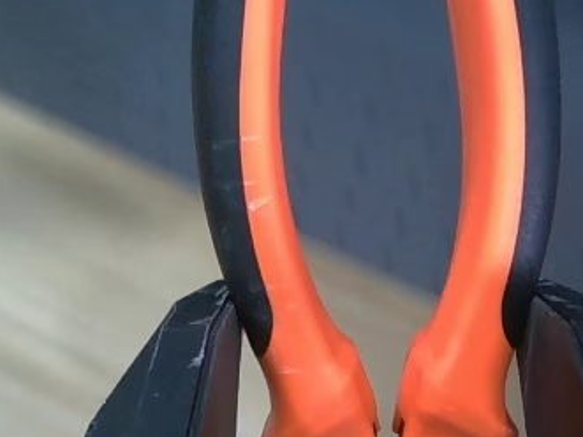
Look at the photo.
the surface at <32, 409> depth (from camera) (inches) ... 10.4
the orange-and-black-handled pliers at <319, 400> camera depth (inches) ... 4.2
